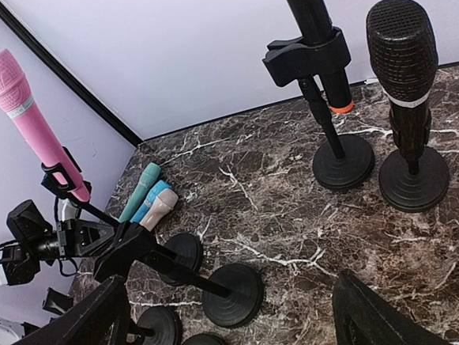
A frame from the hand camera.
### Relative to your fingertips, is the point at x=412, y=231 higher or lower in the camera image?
Higher

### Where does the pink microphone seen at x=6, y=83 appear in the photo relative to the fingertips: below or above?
Above

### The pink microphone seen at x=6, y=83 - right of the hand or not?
No

